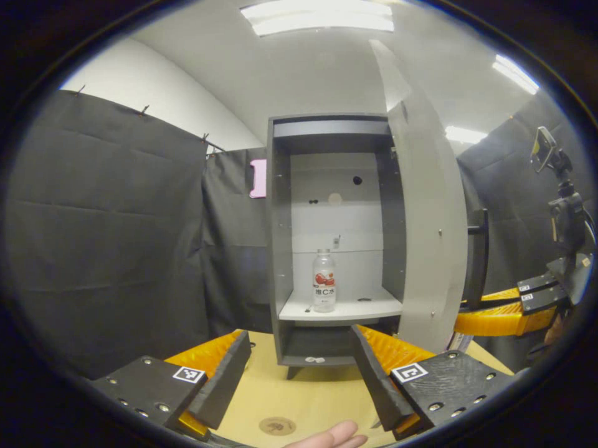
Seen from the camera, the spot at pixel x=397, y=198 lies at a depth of 62 centimeters.
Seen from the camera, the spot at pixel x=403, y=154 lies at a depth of 47 centimeters.
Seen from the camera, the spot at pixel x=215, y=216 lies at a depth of 130 centimeters.
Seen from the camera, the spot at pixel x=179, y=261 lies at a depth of 106 centimeters.
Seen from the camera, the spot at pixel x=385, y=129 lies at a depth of 53 centimeters.
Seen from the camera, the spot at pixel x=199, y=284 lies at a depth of 115 centimeters.
